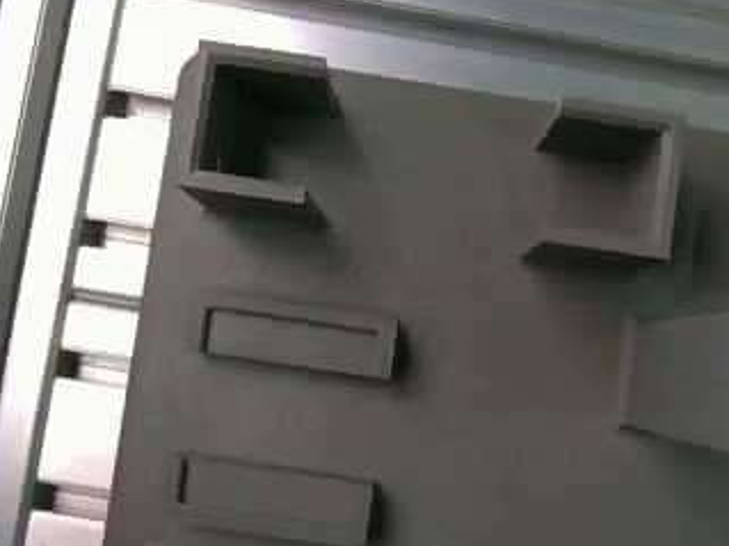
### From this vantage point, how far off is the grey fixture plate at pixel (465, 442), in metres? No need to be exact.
0.26 metres

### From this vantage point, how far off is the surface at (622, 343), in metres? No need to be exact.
0.26 metres

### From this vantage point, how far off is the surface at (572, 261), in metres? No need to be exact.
0.25 metres

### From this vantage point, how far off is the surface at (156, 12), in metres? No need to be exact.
0.28 metres

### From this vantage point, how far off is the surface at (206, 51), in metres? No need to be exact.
0.23 metres

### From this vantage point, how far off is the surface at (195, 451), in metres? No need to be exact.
0.26 metres

